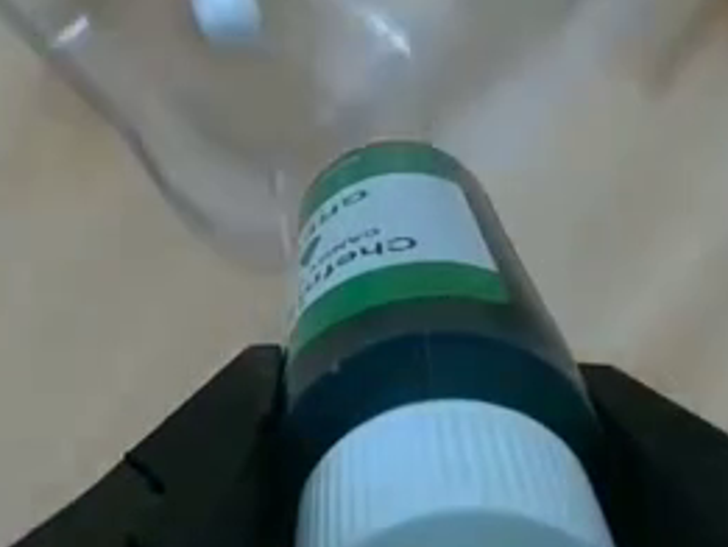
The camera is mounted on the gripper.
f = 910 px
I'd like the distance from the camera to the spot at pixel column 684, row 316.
About 0.325 m.

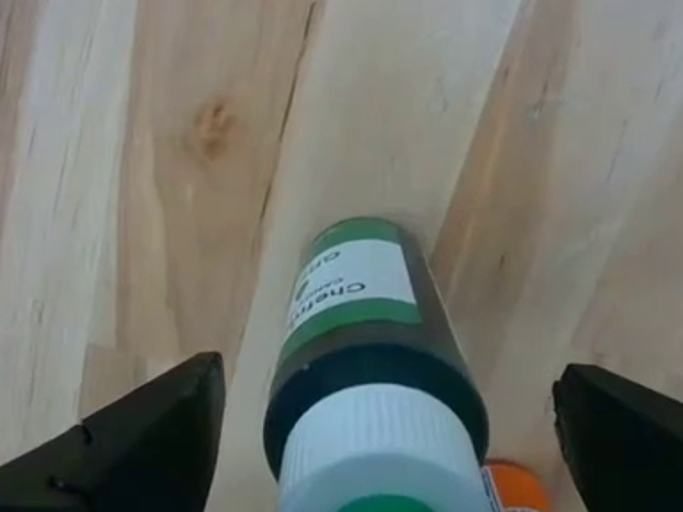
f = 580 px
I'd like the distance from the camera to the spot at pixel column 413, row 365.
About 0.081 m.

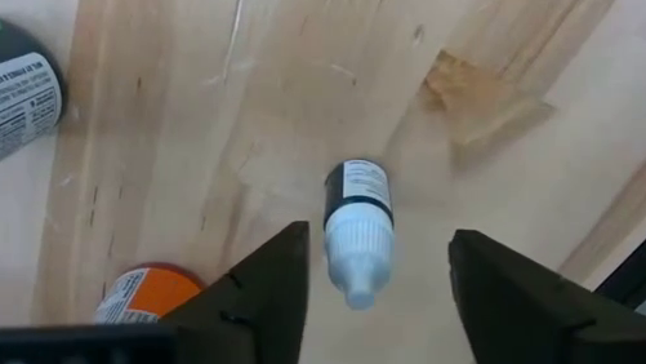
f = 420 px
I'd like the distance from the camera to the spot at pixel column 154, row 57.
About 0.114 m.

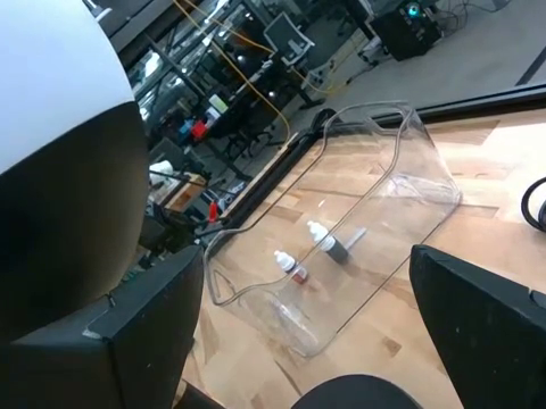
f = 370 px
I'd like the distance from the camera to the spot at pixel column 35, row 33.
About 0.111 m.

